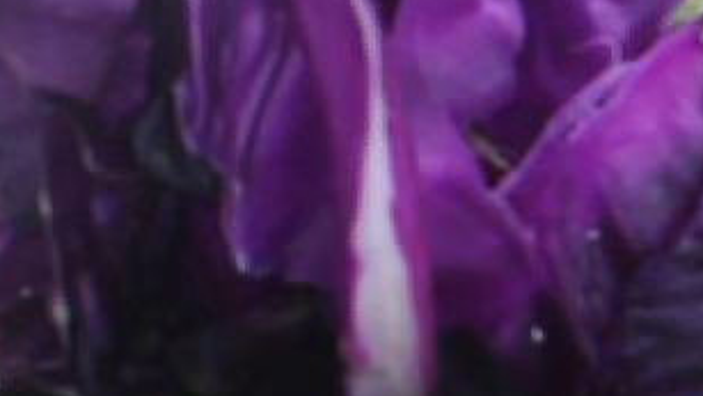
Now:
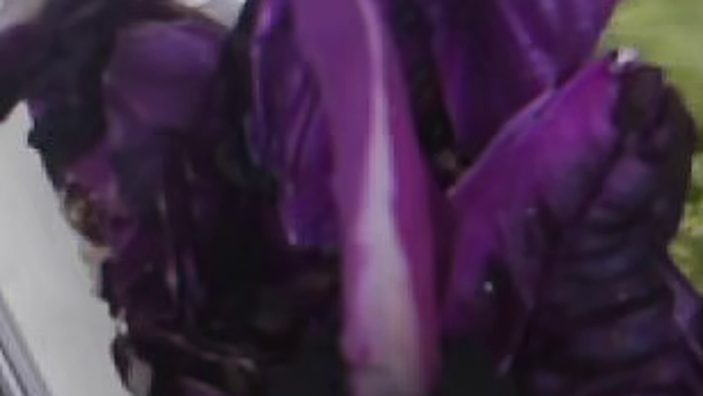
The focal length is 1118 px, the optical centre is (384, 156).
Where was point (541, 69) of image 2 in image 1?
[607, 24]
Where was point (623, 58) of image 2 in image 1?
out of view
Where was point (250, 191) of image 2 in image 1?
[181, 190]
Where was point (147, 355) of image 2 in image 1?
out of view
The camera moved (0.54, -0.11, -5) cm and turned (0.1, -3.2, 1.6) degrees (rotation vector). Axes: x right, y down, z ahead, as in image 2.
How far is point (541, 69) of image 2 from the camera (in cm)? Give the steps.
In image 1: (607, 24)
Lens distortion: small
Corrected for the turn = (607, 24) rotated by (-0.1, 3.2, -1.6) degrees = (669, 17)
Shift in x = 669 - 541 = 128 px
Pixels from centre = 669 - 384 = 285 px
Depth = (focal length * move right - pixels from centre * move ahead) / shift = (1118 * 0.54 - 285 * (-5)) / 128 = (603.72 - (-1425)) / 128 = 2028.72 / 128 = 15.8 cm
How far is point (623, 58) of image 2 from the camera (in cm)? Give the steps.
In image 1: out of view, so can't triangulate
Estimated depth ≈ 16.7 cm
